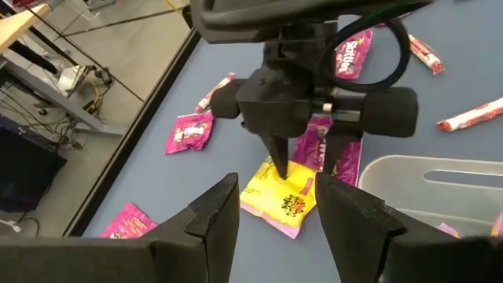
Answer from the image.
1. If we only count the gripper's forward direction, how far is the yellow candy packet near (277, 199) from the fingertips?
14.1 cm
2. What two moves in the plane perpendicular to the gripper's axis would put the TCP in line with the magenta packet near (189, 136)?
10.6 cm left / 6.4 cm down
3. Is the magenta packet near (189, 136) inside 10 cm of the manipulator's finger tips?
no
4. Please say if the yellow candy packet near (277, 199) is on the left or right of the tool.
right
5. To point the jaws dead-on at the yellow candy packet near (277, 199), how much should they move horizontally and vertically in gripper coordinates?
1.5 cm right / 9.4 cm down
